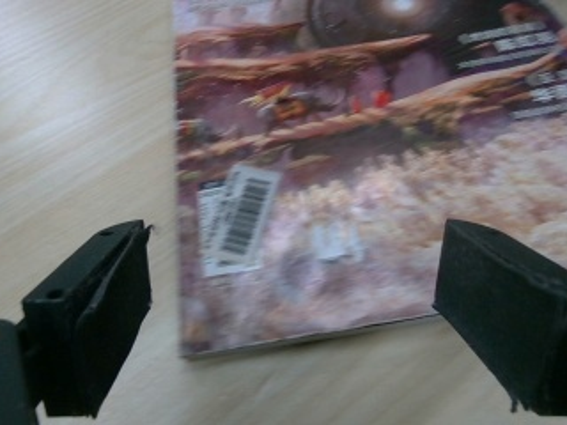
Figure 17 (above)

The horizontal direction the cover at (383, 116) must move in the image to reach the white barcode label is left.
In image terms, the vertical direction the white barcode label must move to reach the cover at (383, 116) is up.
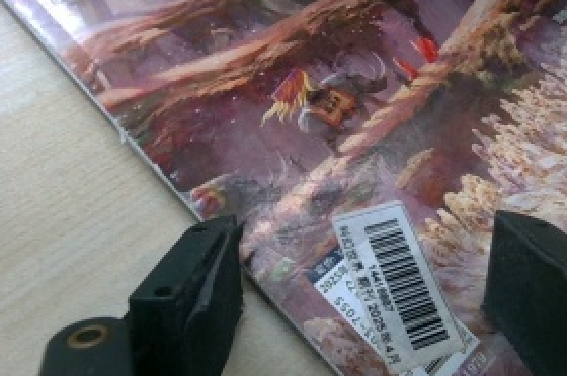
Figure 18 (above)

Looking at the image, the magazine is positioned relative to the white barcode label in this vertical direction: up.
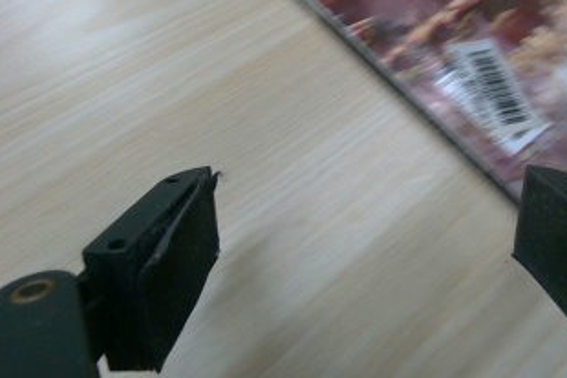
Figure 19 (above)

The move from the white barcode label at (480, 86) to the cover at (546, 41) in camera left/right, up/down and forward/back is 0.03 m right, 0.02 m up and 0.01 m forward.
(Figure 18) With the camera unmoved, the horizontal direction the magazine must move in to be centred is left.
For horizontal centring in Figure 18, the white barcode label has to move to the left.
